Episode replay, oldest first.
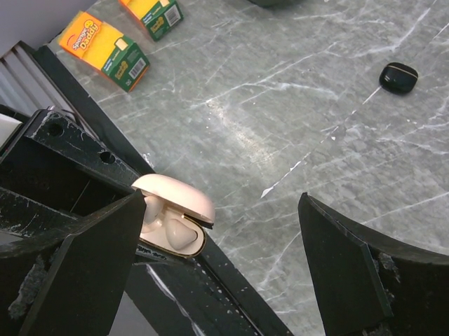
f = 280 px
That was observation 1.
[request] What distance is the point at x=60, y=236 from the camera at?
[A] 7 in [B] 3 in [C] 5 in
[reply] [B]
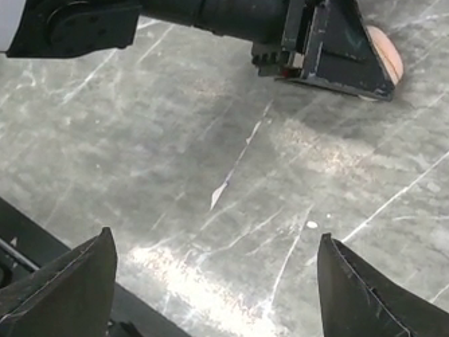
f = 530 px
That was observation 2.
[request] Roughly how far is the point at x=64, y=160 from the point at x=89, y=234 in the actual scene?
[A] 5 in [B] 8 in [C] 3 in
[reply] [C]
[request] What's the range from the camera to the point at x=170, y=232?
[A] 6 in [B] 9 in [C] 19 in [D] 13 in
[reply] [C]
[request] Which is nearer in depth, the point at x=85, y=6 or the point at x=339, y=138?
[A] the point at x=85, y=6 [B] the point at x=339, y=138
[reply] [A]
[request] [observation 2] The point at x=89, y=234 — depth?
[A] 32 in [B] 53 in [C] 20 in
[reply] [C]
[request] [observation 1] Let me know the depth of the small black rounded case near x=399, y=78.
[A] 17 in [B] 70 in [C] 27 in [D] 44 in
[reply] [A]
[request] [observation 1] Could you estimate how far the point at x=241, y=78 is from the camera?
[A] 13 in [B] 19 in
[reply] [B]
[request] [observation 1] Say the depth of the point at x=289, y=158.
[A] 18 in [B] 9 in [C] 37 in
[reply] [A]
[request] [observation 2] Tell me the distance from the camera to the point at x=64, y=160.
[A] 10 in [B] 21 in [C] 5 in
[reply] [B]
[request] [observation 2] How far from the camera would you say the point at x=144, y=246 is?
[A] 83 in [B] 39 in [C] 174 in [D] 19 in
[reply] [D]
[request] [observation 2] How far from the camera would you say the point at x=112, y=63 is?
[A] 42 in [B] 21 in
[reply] [B]
